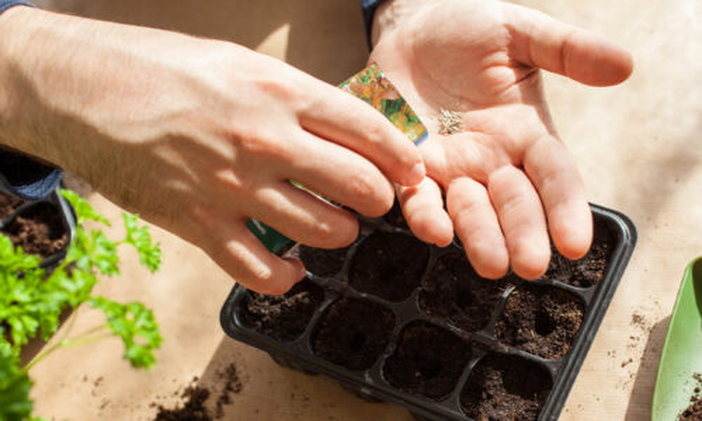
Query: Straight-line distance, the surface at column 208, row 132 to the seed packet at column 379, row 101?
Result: 8.9 cm.
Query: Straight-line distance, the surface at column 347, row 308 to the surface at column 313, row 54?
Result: 20.2 cm.
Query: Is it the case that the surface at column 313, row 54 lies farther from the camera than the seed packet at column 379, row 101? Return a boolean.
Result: True
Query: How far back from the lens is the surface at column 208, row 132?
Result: 34.8 cm.
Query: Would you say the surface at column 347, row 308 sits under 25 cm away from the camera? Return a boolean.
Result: False
